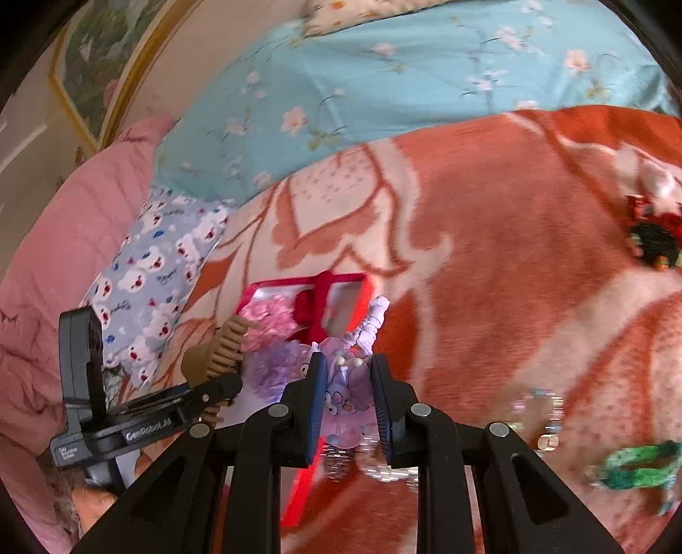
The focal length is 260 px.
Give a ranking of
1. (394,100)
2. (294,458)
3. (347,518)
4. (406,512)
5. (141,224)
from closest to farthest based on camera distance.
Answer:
(294,458) < (406,512) < (347,518) < (394,100) < (141,224)

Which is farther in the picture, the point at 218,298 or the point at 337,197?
the point at 218,298

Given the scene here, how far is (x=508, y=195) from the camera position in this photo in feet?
0.855

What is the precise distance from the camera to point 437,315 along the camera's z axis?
9.87 inches

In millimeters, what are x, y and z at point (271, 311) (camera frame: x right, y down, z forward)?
(-96, 25, 328)

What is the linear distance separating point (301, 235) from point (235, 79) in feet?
1.247

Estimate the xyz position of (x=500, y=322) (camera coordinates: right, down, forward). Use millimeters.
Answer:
(133, 26, 198)

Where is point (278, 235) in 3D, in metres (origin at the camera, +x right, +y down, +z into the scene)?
(-0.132, -0.110, 0.492)

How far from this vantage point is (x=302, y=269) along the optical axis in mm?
406

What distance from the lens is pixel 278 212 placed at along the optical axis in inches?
20.78

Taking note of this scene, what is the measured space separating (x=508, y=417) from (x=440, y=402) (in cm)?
5.9

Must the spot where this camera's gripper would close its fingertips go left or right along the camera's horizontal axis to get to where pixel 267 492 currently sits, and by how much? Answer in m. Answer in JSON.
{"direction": "left", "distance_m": 0.018}

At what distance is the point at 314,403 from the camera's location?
8.3cm

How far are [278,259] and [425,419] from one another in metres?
0.423

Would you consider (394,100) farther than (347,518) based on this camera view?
Yes

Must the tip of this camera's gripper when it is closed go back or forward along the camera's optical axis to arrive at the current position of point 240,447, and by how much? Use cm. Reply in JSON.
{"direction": "back", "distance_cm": 7.3}

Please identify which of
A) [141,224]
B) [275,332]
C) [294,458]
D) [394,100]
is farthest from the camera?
[141,224]

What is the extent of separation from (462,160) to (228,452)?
424 mm

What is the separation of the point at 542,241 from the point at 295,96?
0.469 m

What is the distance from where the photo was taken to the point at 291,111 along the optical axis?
415 millimetres

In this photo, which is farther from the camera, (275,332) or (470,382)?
(275,332)

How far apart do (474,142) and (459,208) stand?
0.446 ft

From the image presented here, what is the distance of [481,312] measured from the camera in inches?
8.57

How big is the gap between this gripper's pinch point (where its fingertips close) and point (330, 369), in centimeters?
1.0

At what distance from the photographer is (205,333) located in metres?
0.448

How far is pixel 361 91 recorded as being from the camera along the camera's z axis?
361mm

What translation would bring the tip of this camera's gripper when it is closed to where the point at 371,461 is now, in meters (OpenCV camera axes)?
(0.019, 0.098, 0.049)
